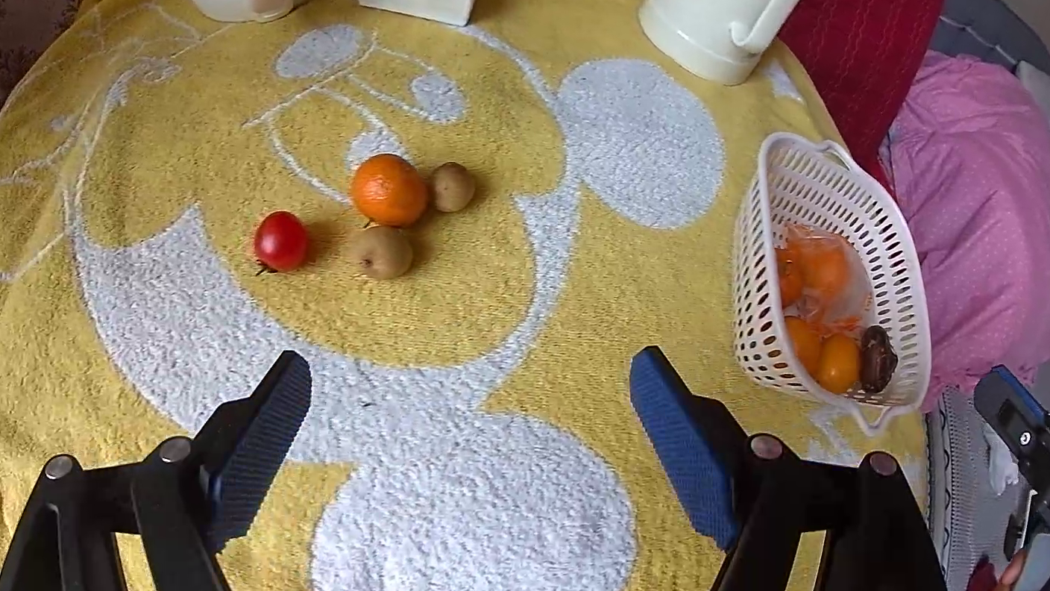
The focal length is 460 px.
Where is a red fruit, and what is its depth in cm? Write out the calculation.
Pixel: (281, 241)
Endpoints: (281, 210), (281, 271)
Apparent size = 271 - 210 = 61 px
Real size ≈ 2.9 cm
Distance = focal length * real size / apparent size = 460 * 2.9 / 61 = 21.9 cm
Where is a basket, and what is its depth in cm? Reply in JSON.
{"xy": [825, 177], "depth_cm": 24.0}
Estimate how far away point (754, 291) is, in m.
0.20
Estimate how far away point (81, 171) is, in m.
0.22
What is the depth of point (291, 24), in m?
0.31
